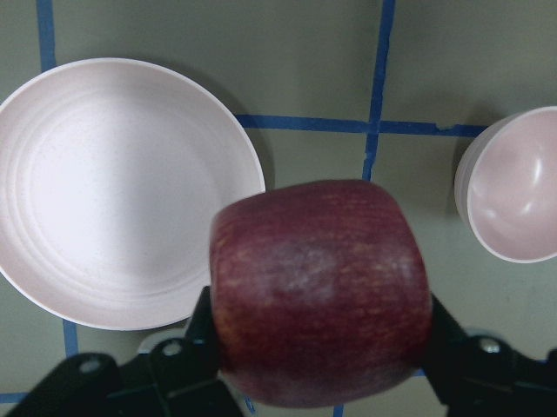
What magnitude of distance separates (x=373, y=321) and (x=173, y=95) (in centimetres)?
23.1

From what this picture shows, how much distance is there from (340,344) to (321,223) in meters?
0.033

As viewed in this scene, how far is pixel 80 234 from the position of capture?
1.012 feet

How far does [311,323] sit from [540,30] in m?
0.348

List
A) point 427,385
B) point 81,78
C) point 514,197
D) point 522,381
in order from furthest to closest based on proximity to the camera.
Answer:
point 427,385 → point 514,197 → point 81,78 → point 522,381

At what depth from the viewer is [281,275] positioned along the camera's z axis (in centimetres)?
10.8

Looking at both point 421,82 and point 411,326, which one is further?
point 421,82

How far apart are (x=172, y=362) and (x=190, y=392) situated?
2.0cm

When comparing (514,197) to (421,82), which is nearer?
(421,82)

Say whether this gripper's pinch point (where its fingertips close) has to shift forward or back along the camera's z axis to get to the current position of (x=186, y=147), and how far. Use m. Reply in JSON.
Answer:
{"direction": "forward", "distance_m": 0.146}

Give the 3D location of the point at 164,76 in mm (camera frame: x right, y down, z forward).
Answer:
(-82, -88, 273)

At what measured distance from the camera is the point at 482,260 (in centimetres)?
38.5

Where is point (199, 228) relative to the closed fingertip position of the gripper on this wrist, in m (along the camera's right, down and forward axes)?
(-0.080, -0.022, 0.165)

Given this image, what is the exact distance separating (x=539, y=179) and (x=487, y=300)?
12.5cm

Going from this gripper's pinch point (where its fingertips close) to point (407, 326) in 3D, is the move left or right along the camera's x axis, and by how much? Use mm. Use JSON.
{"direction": "right", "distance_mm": 22}

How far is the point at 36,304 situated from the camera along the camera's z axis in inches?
11.57

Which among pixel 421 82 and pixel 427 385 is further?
pixel 427 385

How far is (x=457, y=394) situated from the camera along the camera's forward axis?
0.259 ft

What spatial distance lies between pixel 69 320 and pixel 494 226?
1.164 feet

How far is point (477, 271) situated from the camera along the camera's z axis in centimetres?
38.7

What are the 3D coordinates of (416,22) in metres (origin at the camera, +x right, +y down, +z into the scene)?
(0.100, -0.142, 0.312)

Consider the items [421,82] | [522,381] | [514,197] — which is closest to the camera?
[522,381]

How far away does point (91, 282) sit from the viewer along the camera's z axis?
12.45 inches

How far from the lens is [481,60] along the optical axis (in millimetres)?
329

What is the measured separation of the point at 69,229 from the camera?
0.306 meters

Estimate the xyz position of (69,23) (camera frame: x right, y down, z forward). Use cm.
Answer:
(-14.6, -12.4, 27.5)

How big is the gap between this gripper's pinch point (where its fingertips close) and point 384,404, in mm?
308
